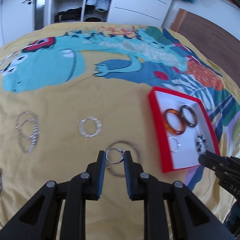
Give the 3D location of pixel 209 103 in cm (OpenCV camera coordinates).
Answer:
(39.4, -7.9, 37.8)

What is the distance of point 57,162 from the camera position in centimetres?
16.6

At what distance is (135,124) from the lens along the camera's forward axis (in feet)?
0.80

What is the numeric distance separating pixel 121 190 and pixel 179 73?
0.51 metres

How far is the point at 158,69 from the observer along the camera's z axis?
1.314 ft

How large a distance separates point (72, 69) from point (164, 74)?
1.094ft

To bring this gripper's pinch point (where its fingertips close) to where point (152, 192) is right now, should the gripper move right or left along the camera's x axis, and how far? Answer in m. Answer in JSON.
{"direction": "right", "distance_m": 0.026}

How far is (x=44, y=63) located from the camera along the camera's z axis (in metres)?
0.29

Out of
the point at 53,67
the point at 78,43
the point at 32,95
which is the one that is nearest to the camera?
the point at 32,95

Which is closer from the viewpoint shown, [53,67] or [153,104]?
[153,104]

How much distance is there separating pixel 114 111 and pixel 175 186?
0.669 feet

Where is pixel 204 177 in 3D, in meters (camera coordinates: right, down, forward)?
(0.229, 0.149, 0.211)

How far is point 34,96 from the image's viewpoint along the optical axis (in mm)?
210

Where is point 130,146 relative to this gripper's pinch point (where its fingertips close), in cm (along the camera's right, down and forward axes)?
(2.6, 1.2, 8.8)

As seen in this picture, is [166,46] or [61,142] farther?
[166,46]

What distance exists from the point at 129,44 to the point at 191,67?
36.9 centimetres

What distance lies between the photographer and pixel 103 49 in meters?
0.39

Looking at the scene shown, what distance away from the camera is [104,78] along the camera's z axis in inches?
11.60

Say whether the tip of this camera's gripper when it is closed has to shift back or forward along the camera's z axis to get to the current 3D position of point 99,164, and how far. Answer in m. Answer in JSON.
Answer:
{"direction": "back", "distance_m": 0.041}

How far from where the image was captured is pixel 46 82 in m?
0.24

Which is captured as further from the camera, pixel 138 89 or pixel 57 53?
pixel 57 53

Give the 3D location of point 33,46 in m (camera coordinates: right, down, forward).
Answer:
(-0.422, -0.371, 0.347)

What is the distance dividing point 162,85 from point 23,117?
0.39 m

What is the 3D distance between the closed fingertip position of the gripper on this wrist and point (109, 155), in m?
0.08

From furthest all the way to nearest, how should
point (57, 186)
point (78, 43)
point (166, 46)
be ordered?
point (166, 46), point (78, 43), point (57, 186)

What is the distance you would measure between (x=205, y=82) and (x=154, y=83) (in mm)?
363

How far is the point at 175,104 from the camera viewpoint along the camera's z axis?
12.24 inches
